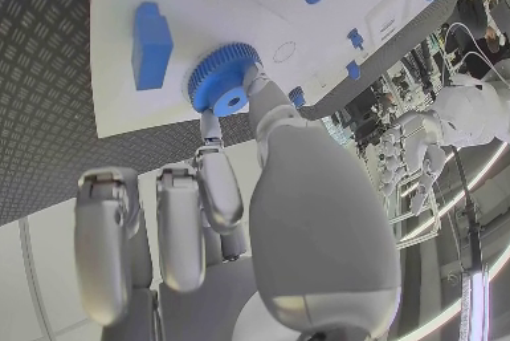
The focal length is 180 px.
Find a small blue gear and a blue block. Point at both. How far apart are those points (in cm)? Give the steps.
Small blue gear: at (216, 84), depth ≈ 11.9 cm
Blue block: at (151, 35), depth ≈ 5.4 cm
Difference in the image plane ≈ 1.3 cm
Depth difference = 11.9 − 5.4 = 6.5 cm
Distance = √(difference in the image plane² + depth difference²) = √(1.3² + 6.5²) = 6.6 cm
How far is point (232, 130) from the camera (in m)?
0.278
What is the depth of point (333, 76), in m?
0.285
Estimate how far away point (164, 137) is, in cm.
18.3
